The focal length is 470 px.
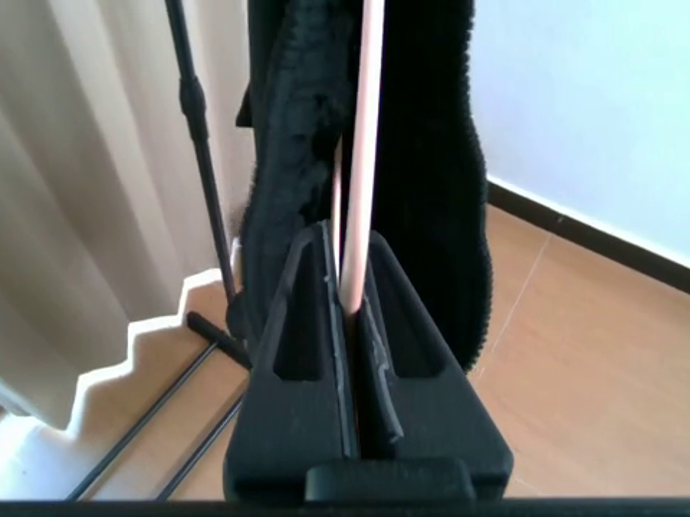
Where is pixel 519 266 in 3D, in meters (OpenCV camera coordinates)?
(0.557, 0.025, 1.546)

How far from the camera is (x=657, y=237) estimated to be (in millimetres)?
1456

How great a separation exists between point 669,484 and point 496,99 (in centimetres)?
112.3

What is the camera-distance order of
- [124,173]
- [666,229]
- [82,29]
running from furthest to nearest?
[666,229] > [124,173] > [82,29]

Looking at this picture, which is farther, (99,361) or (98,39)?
(99,361)

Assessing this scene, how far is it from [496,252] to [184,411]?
1.083m

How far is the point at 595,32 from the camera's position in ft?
4.035

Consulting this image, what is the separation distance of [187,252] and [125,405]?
1.496 ft

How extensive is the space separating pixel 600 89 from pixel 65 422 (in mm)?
1654

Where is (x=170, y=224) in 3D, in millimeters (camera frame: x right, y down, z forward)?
(-408, -79, 1056)

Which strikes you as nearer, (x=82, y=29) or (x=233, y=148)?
(x=82, y=29)

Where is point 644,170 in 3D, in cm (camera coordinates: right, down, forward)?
(82.9, -24.6, 136.1)

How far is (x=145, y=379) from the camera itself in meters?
1.249

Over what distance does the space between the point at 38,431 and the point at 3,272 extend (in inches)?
22.92

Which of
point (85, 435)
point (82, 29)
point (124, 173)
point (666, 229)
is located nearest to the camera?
point (82, 29)

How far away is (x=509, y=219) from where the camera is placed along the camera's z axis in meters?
1.690

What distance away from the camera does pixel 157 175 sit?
94.8 cm

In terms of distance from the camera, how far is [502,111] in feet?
5.001

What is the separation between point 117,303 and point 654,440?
133.1cm

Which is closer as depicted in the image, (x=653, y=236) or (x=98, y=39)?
(x=98, y=39)

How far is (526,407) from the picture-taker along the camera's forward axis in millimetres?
1235

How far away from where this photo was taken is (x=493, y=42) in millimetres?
1403

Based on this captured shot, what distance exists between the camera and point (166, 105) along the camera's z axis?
865 mm
